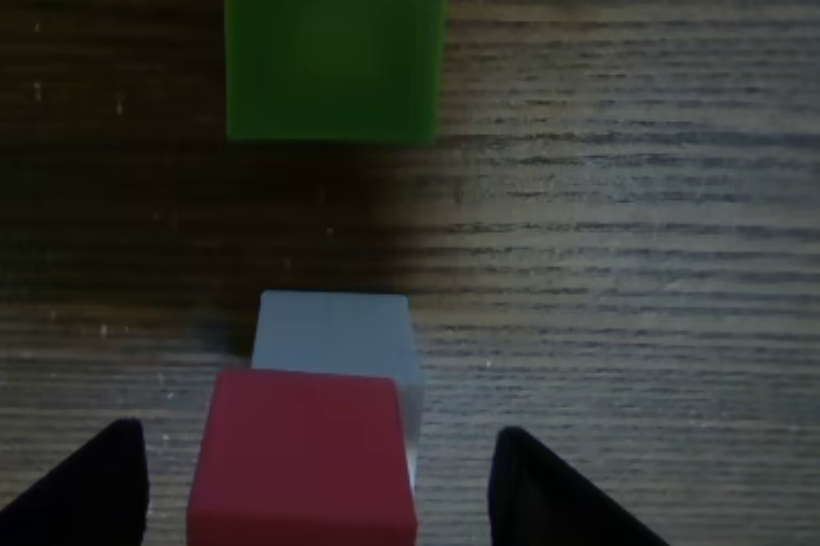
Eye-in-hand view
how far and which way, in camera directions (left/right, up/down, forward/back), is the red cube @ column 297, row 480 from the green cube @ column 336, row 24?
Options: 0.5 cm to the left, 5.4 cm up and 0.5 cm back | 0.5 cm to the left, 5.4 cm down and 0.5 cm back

0.5 cm to the left, 5.4 cm down and 0.5 cm back

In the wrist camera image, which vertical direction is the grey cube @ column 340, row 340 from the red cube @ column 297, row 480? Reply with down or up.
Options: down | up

up

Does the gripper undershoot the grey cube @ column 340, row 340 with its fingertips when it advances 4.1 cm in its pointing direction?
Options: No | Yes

No

